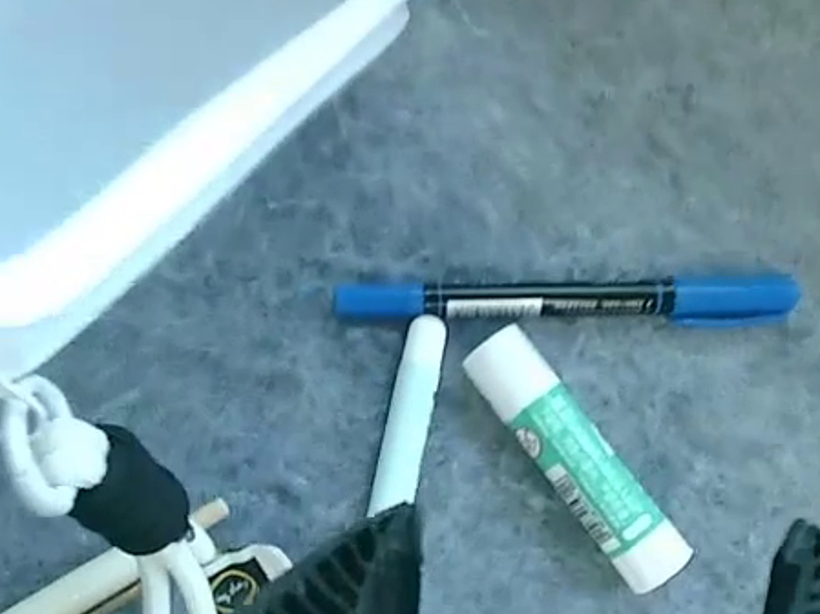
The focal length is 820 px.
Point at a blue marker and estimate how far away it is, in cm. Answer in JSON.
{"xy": [561, 298], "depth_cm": 24.4}
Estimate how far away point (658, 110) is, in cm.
27.4
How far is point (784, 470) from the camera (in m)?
0.253
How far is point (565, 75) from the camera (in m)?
0.272
